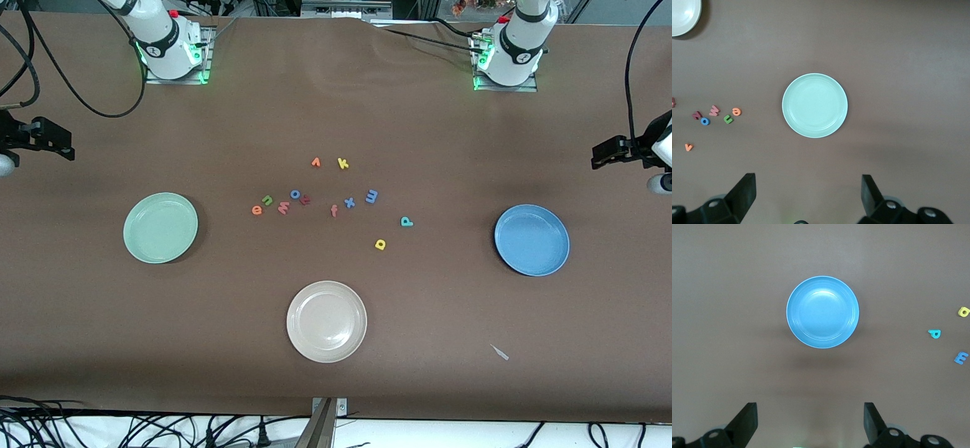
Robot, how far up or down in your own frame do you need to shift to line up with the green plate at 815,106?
0.033 meters up
